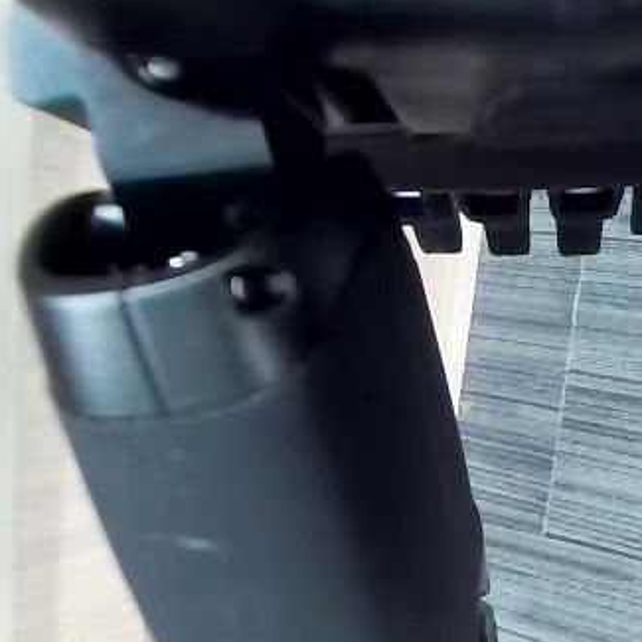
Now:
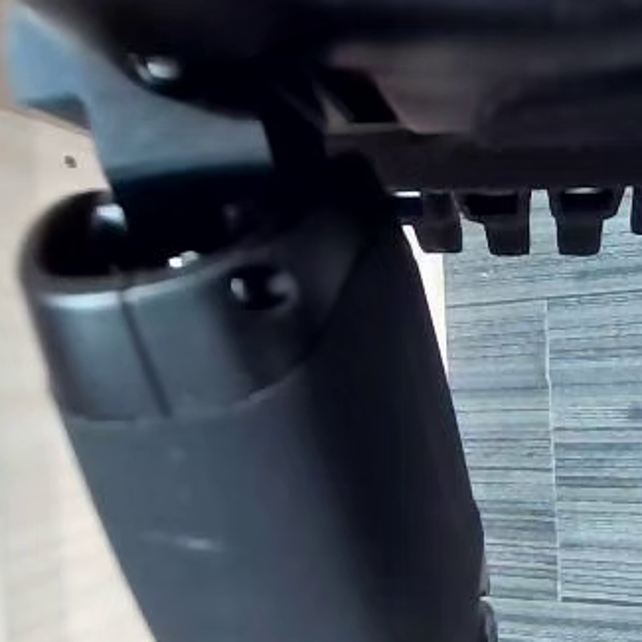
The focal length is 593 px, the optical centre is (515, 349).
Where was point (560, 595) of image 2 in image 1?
[543, 530]
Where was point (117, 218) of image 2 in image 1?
on the gripper
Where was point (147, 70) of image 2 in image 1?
on the gripper
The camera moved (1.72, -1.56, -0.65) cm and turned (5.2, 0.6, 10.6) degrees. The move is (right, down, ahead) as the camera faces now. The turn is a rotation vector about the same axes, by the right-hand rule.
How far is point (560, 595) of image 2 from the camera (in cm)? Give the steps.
Same point in image 1: (543, 530)
Lens distortion: small
Without the rotation = (543, 530) rotated by (-5.2, -0.6, -10.6) degrees = (577, 582)
Parallax in x = 577 − 560 = 17 px
Pixels from centre = 577 − 515 = 62 px
Depth = (focal length × move right − pixels from centre × move ahead) / parallax = (593 × 1.72 − 62 × (-0.65)) / 17 = (1019.96 − (-40.3)) / 17 = 1060.26 / 17 = 62.4 cm
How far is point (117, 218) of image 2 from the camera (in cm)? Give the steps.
Same point in image 1: it moves with the camera, so can't triangulate
Estimated depth ≈ 4.9 cm
